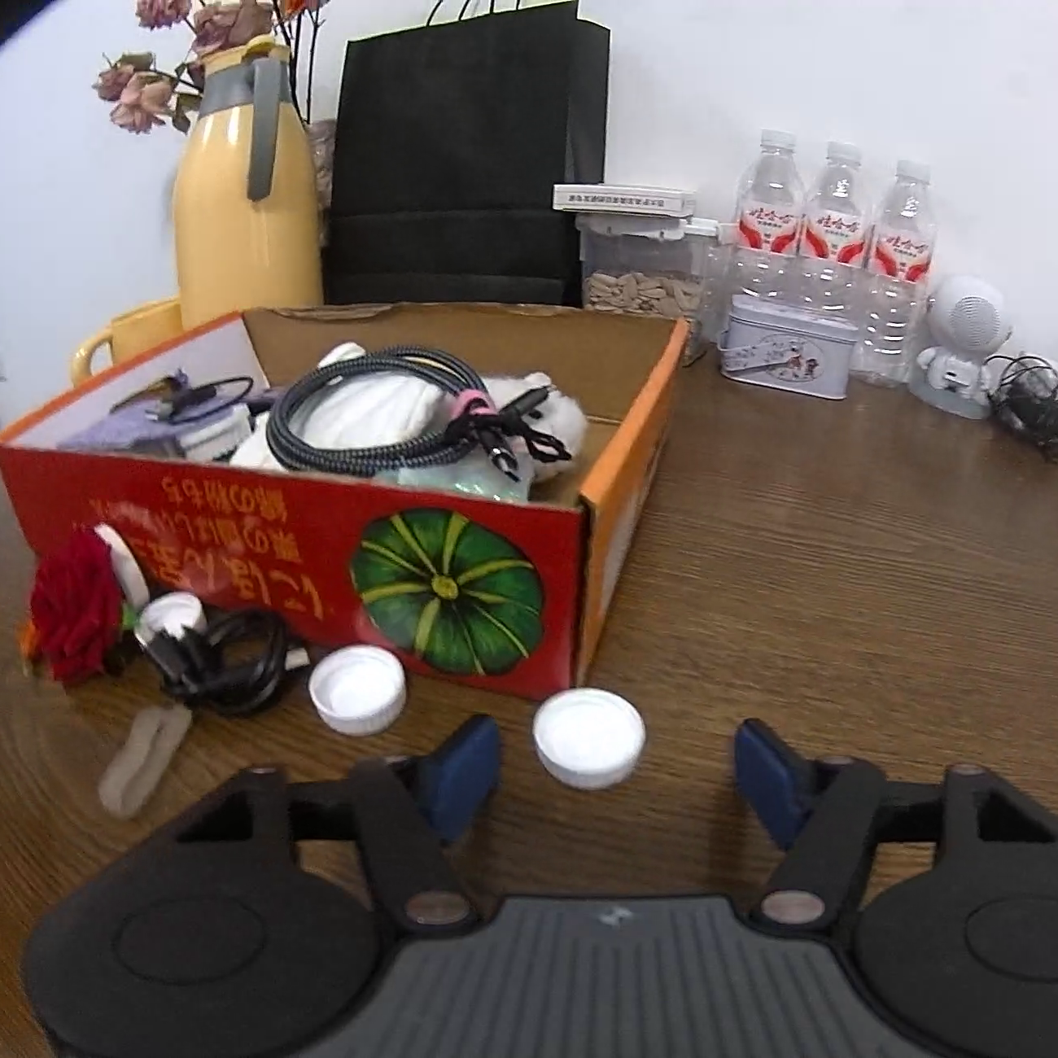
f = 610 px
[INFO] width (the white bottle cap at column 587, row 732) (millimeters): 31
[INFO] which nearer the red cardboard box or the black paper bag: red cardboard box
